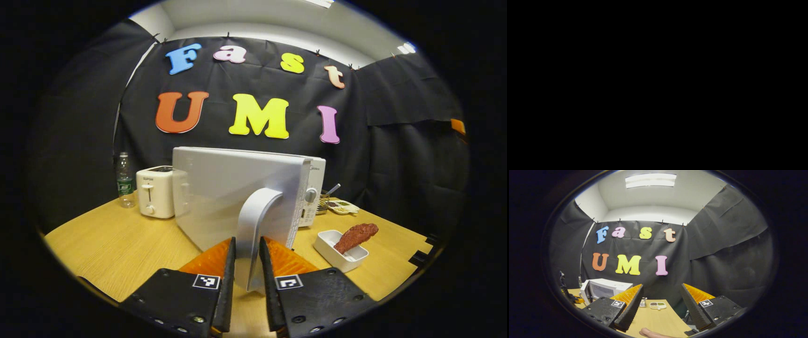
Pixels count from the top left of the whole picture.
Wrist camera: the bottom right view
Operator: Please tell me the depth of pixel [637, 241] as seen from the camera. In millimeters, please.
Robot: 1093 millimeters
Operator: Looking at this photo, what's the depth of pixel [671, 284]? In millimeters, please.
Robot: 977 millimeters
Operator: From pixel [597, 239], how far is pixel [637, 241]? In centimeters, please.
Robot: 74.8 centimeters
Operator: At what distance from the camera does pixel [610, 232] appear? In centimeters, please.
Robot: 101.9 centimeters
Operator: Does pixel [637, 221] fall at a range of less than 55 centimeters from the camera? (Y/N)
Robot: N
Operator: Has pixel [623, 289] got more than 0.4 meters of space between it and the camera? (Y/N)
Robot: Y
